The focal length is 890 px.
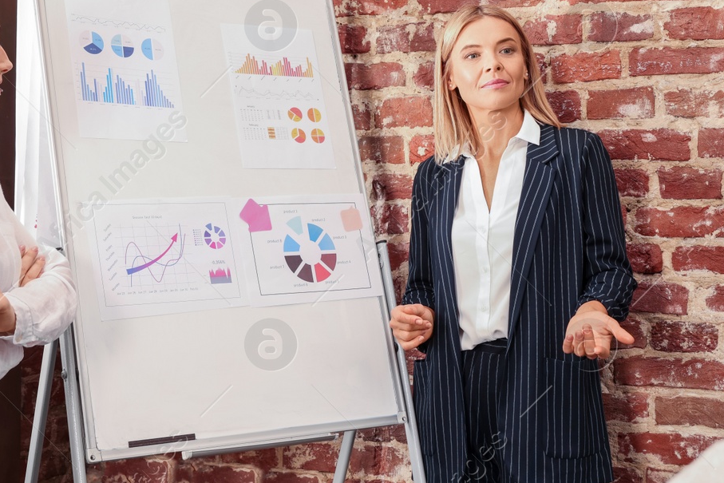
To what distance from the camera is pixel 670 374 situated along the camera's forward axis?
2070 mm

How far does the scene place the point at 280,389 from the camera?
1878 millimetres

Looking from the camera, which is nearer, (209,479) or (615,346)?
(615,346)

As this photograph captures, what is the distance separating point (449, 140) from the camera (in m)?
2.07

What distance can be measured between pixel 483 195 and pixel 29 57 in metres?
1.00

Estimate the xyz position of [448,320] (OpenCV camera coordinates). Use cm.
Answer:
(19, 17, 194)

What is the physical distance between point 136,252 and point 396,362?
614 millimetres

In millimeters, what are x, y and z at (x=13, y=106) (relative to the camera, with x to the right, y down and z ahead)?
(-831, -325, 2192)

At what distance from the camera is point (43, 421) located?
2.00 metres

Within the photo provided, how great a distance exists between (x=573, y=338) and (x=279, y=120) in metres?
0.81

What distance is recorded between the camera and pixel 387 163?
2.31 metres

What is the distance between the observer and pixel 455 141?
6.77 feet

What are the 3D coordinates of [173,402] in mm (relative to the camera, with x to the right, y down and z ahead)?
(-362, 310, 1788)

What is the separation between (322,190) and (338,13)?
56 centimetres

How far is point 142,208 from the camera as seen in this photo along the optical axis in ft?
6.02

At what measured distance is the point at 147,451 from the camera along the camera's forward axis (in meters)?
1.76

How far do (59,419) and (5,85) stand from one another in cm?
88

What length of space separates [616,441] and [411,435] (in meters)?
0.53

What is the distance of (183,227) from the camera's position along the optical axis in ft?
6.11

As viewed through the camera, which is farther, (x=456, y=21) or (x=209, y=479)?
(x=209, y=479)

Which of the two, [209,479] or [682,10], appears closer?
[682,10]
